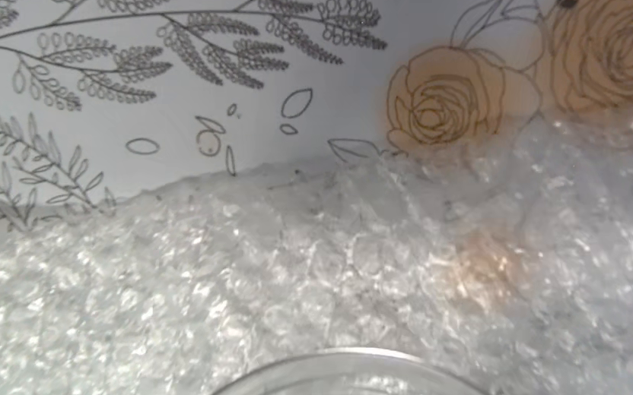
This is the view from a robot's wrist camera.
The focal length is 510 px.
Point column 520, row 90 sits 11 cm from the camera.
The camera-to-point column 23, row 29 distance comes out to 12 cm.
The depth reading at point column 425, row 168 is 12 cm.
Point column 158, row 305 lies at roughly 14 cm from the camera.
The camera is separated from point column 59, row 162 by 13 cm.
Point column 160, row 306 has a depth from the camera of 14 cm.
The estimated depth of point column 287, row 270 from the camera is 13 cm.
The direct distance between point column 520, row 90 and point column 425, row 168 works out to 3 cm.
